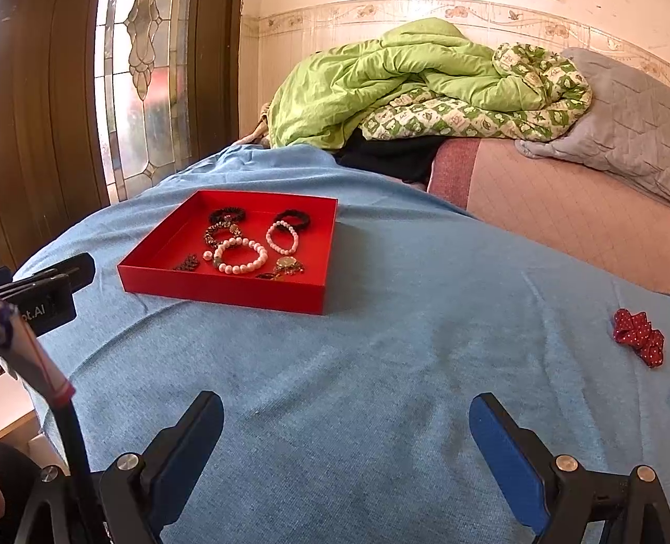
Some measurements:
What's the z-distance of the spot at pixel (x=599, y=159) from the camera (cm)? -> 45.5
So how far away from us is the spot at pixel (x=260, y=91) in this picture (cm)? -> 118.6
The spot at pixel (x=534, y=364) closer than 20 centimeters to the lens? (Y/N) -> N
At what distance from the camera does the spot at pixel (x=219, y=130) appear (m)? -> 1.142
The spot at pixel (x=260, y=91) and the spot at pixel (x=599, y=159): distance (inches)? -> 48.7
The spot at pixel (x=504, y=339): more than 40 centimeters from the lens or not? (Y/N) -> N
